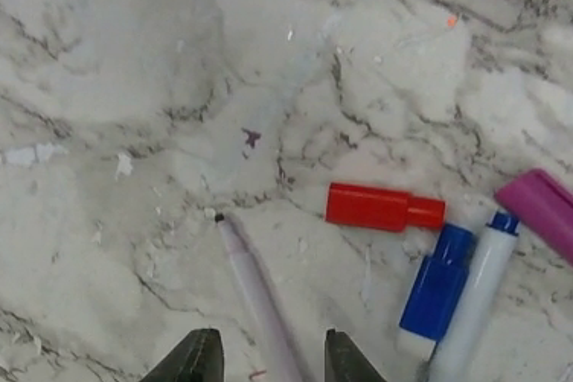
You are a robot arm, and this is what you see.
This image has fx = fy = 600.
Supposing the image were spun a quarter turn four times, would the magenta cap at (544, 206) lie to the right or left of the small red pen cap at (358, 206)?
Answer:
right
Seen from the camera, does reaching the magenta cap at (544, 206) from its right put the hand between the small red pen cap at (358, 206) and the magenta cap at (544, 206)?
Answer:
no
